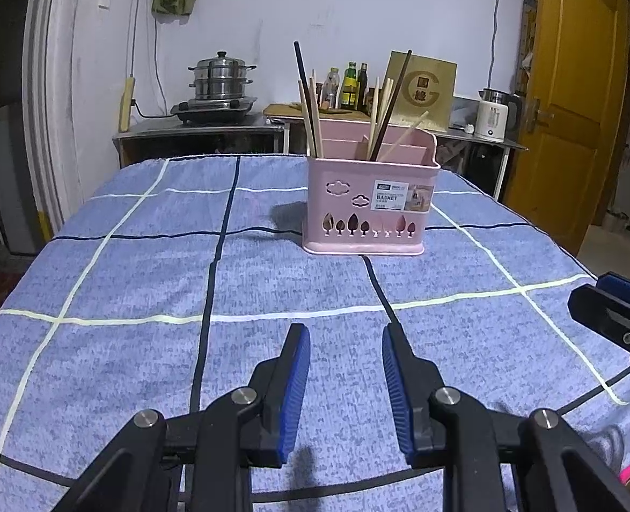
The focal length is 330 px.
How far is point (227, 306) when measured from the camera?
0.28 m

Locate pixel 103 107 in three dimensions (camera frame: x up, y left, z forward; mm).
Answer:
(565, 844, 999)

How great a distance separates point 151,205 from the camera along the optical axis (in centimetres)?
46.1

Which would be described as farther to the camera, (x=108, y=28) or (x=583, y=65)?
(x=583, y=65)

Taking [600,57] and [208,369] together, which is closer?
[208,369]

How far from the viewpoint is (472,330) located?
0.879 ft

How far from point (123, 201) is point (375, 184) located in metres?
0.41

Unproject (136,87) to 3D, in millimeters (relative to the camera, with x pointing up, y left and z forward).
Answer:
(755, 840, 1206)

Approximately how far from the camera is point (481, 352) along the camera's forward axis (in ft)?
0.81

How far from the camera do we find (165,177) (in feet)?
1.83

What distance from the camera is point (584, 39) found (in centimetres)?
100.2

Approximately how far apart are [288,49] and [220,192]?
1320mm

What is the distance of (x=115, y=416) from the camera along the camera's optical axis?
174 millimetres

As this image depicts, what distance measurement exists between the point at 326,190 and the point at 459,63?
1.68 m

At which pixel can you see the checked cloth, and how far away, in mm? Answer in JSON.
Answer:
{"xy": [138, 275], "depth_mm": 311}

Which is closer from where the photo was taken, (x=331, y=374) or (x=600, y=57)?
(x=331, y=374)

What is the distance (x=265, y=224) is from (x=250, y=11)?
152.1 centimetres

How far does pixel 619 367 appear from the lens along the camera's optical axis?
20.3cm
